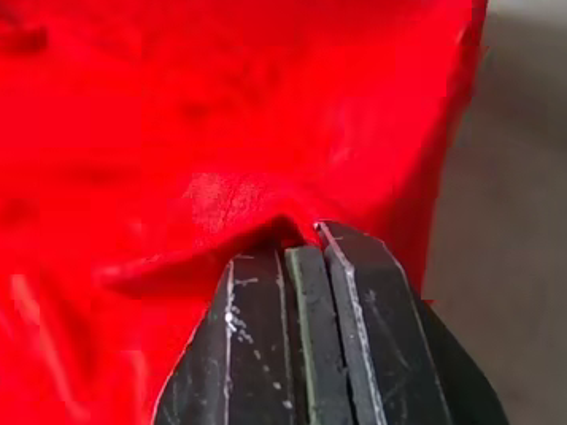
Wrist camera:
Tell me which of the spot at pixel <224, 54> and the spot at pixel <84, 183> is more distant from the lens. -> The spot at pixel <224, 54>.
Depth to the spot at pixel <30, 134>, please. A rough figure will do. Write numbers in words. -> Two hundred thirty-nine millimetres.
what depth is the spot at pixel <205, 351> at
A rough figure will do. Write numbers in words. -> Sixty-five millimetres.
Say the depth of the spot at pixel <482, 398>. A rough figure will do. Write numbers in words. -> Sixty-two millimetres.
Quick one: depth of the spot at pixel <34, 216>? A rough figure will do. Write numbers in words. -> Two hundred nine millimetres.
depth from camera for the spot at pixel <50, 116>
A rough figure will do. Write numbers in words. -> Two hundred fifty millimetres.
